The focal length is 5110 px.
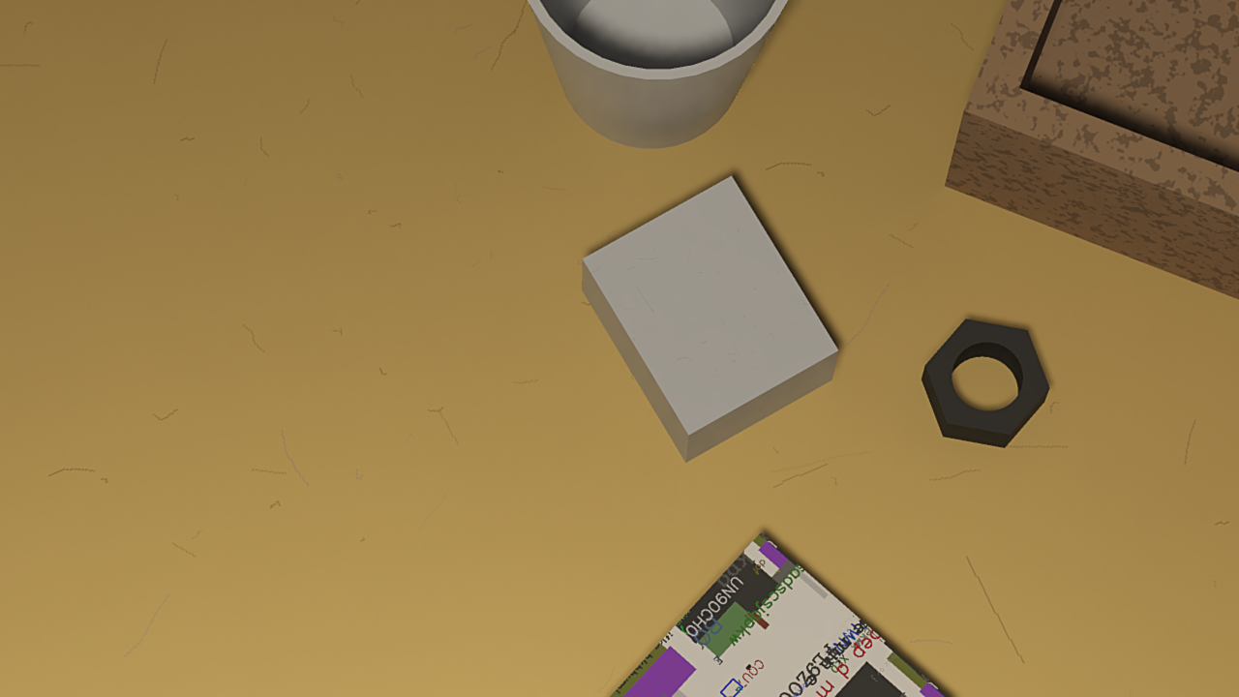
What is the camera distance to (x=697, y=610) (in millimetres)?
1465

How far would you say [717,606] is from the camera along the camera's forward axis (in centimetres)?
146.5

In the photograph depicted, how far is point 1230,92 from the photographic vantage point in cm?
152.8

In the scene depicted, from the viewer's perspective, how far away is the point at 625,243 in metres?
1.482

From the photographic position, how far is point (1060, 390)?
1.507 meters

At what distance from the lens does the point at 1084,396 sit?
1507mm

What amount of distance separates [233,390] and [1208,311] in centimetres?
28.9

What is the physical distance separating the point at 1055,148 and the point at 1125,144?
2.0 cm

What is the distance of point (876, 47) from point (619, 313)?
125 millimetres

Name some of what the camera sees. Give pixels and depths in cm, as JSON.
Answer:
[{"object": "block", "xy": [709, 318], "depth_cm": 147.6}]

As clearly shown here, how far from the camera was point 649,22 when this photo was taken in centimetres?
153.1

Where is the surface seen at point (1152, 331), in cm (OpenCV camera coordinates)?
(15.8, -0.5, 151.2)

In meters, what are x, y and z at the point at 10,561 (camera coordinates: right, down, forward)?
(-0.178, 0.062, 1.490)

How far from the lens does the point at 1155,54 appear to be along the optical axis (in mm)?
1531

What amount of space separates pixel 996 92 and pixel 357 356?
8.14 inches
